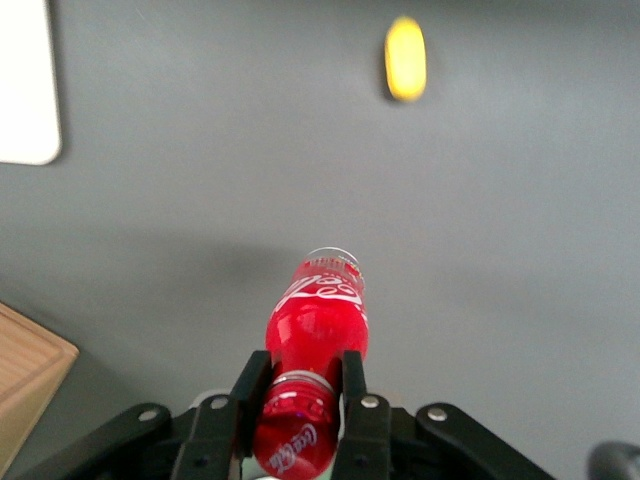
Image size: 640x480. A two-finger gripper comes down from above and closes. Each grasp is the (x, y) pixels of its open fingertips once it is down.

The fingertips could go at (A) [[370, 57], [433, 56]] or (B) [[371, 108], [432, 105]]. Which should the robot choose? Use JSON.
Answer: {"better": "A", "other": "slips"}

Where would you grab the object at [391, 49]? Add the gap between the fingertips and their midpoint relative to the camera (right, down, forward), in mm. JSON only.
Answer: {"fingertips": [[376, 64], [428, 59]], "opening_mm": 65, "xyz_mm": [98, -225, 481]}

